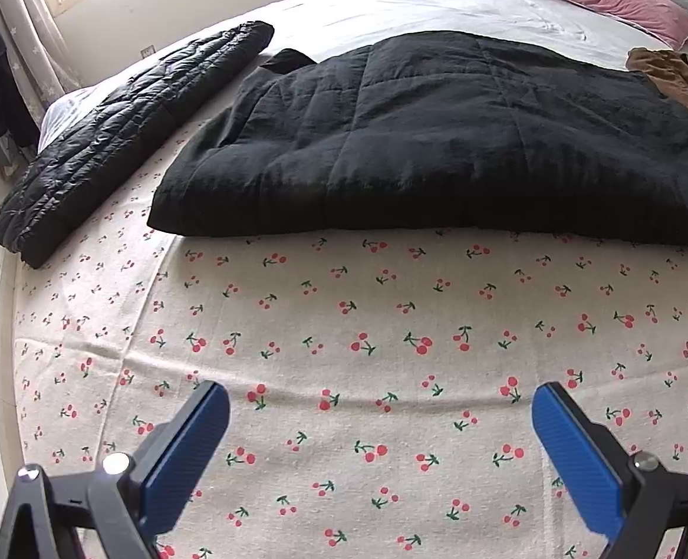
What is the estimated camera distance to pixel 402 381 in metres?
0.191

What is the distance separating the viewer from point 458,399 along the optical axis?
18.0cm

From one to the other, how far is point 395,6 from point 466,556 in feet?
3.458

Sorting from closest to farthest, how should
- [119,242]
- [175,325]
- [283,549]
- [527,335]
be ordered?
[283,549], [527,335], [175,325], [119,242]

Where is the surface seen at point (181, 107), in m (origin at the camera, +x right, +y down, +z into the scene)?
(-0.246, -0.253, 0.459)

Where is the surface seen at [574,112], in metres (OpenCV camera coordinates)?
(0.202, -0.154, 0.255)

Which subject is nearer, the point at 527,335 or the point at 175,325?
the point at 527,335

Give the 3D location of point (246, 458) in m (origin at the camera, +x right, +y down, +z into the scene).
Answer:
(-0.057, 0.100, 0.183)

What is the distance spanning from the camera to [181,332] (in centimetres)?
24.0

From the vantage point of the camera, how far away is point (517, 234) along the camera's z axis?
239 millimetres

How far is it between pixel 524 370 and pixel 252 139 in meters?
0.259

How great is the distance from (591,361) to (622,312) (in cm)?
5.0

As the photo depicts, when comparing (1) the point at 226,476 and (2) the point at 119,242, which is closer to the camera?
(1) the point at 226,476

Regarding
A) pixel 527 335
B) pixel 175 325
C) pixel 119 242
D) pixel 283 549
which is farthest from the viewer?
pixel 119 242

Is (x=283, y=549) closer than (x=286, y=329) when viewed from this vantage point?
Yes

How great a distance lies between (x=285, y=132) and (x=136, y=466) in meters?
0.263

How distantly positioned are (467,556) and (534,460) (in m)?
0.061

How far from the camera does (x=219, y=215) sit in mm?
252

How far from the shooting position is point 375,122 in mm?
265

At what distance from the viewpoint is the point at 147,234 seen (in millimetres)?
327

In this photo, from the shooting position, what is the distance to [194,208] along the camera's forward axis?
0.251 m

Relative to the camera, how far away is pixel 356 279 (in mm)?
236

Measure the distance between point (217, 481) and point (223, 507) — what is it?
0.016 meters
